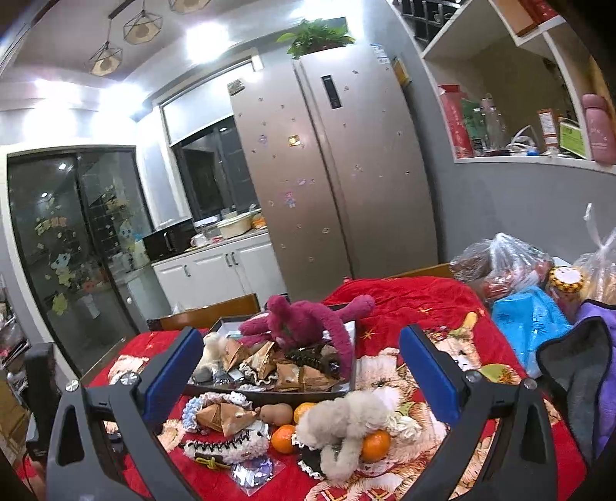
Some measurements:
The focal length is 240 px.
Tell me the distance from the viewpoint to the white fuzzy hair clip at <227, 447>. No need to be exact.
21 centimetres
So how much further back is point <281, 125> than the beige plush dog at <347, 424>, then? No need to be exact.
88 centimetres
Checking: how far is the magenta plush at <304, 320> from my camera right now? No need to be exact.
35 centimetres
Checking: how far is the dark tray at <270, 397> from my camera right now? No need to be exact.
28 centimetres
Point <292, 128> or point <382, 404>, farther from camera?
point <292, 128>
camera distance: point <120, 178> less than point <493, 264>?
no
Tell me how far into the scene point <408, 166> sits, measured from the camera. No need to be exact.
105 centimetres
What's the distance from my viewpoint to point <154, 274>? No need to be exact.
213 centimetres
